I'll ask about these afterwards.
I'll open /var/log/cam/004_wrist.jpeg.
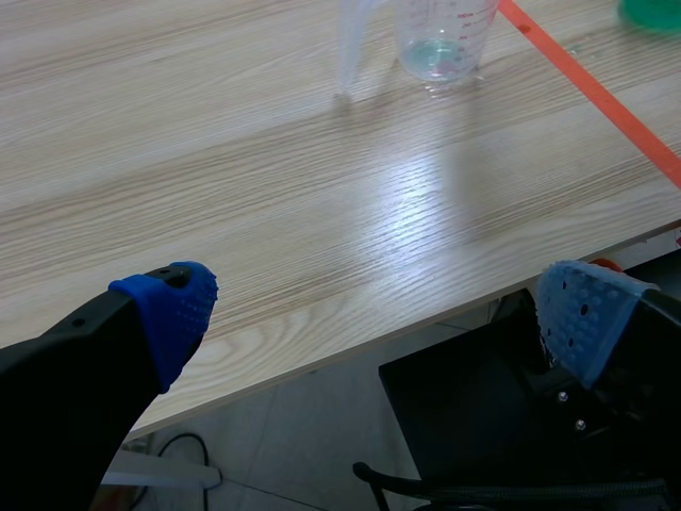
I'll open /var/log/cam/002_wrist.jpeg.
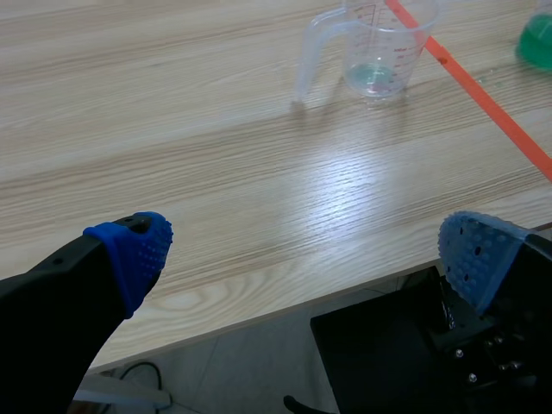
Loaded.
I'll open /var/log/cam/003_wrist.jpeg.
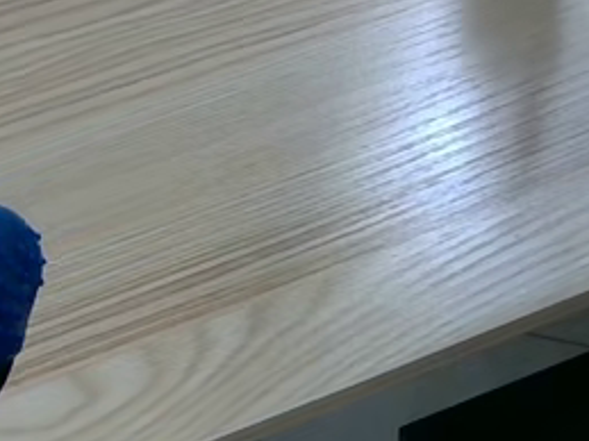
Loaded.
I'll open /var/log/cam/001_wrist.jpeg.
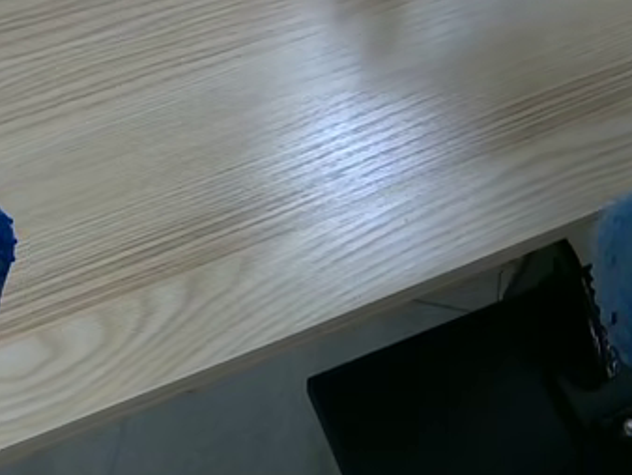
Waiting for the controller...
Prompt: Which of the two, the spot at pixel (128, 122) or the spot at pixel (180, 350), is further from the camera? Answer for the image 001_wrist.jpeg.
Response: Between the spot at pixel (180, 350) and the spot at pixel (128, 122), the one that lies farther from the camera is the spot at pixel (128, 122).

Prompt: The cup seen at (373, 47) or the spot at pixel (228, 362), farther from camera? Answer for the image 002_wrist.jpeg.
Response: Depth comparison of the cup seen at (373, 47) and the spot at pixel (228, 362): the farther is the spot at pixel (228, 362).

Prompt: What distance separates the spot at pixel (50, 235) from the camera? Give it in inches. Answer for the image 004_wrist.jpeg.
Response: Looking through the camera, the spot at pixel (50, 235) is about 12.2 inches away.

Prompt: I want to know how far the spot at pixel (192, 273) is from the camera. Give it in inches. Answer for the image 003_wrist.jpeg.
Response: The range from the camera to the spot at pixel (192, 273) is 10.8 inches.

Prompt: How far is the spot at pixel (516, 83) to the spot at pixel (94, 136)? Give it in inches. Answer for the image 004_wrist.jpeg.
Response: The spot at pixel (94, 136) lies at a distance from the spot at pixel (516, 83) of about 14.3 inches.

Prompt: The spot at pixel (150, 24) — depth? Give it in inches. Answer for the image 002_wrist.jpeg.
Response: The spot at pixel (150, 24) appears at a camera distance of 18.2 inches.

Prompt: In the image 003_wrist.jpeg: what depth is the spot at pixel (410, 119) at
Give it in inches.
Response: The spot at pixel (410, 119) lies at roughly 11.5 inches from the camera.

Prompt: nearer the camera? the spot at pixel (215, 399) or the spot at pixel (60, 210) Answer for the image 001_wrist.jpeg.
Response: Between the spot at pixel (215, 399) and the spot at pixel (60, 210), the one more in the foreground is the spot at pixel (60, 210).

